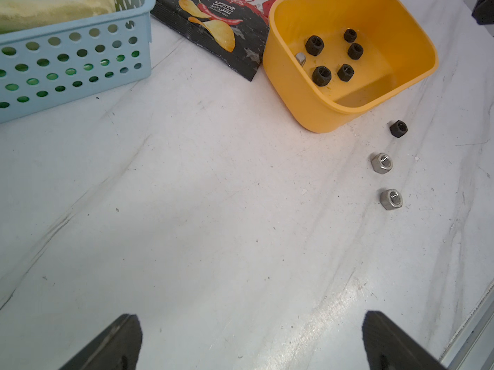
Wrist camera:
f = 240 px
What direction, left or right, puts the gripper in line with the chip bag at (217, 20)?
left
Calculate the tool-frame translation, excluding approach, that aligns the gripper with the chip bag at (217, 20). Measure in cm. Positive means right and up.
-3.1, 13.1
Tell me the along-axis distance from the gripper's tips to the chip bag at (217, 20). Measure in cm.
30.4
